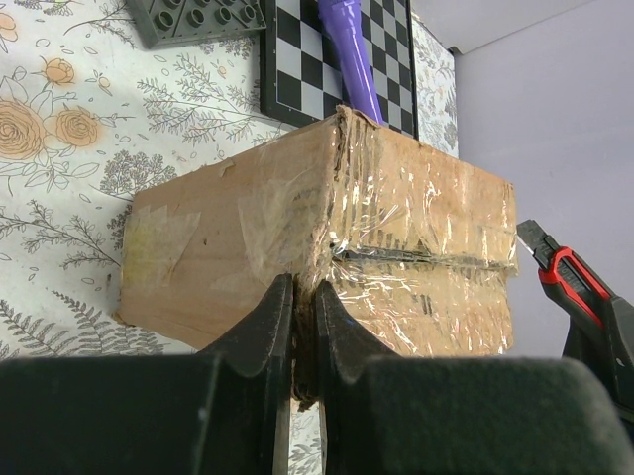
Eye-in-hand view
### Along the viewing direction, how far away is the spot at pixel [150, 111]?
I'd say 0.317 m.

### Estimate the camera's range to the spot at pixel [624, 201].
About 0.638 m from the camera.

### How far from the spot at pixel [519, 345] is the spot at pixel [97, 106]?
It comes to 0.771 m.

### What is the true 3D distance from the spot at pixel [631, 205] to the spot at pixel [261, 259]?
approx 0.731 m

